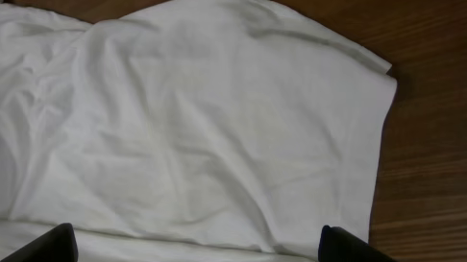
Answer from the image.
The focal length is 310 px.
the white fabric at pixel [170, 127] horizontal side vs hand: left
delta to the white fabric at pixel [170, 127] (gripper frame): left 35 mm, down 57 mm, forward 205 mm
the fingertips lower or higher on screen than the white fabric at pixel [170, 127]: lower
